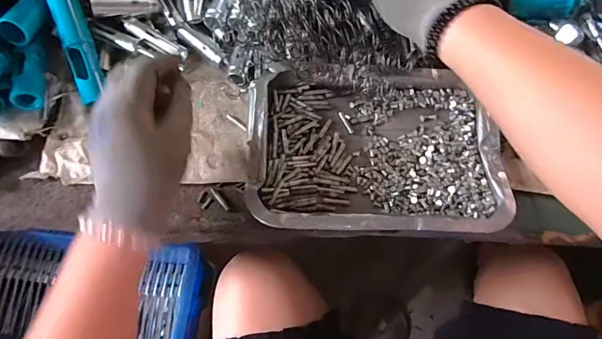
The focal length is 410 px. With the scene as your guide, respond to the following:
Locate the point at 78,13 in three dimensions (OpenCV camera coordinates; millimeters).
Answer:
(-240, -169, 438)

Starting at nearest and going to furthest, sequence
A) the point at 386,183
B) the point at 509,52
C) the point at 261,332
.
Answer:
the point at 509,52
the point at 386,183
the point at 261,332

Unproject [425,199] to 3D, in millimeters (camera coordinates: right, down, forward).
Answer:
(123, 29, 401)

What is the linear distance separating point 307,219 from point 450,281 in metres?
0.76

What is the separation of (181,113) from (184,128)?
0.01m

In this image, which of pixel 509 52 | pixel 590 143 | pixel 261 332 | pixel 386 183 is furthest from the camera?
pixel 261 332

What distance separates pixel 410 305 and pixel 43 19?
887mm

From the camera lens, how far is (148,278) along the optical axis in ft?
2.13

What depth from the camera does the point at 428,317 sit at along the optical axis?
3.106 feet

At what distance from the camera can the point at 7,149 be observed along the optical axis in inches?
16.24

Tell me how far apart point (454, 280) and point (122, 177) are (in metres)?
0.90

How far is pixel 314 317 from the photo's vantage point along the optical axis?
50.5 cm

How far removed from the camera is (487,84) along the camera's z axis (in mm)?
326

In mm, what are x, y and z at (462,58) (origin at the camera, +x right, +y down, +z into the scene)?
(132, -91, 332)

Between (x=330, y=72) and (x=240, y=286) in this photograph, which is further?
(x=240, y=286)

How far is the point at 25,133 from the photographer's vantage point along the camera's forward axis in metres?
0.42

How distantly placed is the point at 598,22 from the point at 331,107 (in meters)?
0.31

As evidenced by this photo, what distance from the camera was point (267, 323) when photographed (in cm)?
46.9

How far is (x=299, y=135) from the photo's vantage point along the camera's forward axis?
0.43 m

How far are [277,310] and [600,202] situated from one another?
34.0 centimetres

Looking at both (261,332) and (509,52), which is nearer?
(509,52)

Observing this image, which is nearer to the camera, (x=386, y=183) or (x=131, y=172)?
(x=131, y=172)

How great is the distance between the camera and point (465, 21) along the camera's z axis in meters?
0.33
